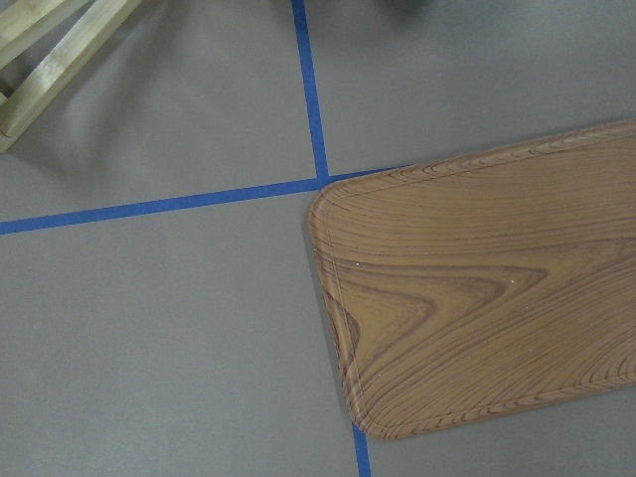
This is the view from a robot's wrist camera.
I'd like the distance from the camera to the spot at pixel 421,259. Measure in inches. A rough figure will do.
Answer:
The distance between the lens and the spot at pixel 421,259 is 15 in.
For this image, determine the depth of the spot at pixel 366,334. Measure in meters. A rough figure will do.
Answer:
The spot at pixel 366,334 has a depth from the camera of 0.38 m.
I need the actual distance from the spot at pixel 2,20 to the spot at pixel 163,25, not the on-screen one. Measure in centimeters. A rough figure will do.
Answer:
The spot at pixel 2,20 and the spot at pixel 163,25 sit about 12 cm from each other.
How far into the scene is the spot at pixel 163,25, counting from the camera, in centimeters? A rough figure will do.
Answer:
The estimated depth of the spot at pixel 163,25 from the camera is 38 cm.
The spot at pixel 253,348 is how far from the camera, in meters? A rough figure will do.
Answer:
Seen from the camera, the spot at pixel 253,348 lies at a depth of 0.39 m.
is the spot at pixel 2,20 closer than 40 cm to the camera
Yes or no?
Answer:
Yes
